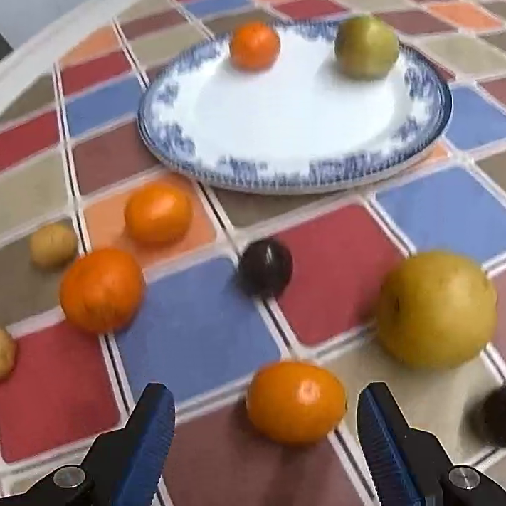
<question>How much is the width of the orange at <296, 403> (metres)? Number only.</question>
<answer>0.036</answer>
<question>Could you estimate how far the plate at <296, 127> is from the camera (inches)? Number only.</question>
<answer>10.7</answer>
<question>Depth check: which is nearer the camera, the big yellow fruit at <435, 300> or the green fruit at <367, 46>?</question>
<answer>big yellow fruit</answer>
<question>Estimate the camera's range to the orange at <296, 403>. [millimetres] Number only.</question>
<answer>151</answer>
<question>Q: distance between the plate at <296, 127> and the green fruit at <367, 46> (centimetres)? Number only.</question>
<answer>8.2</answer>
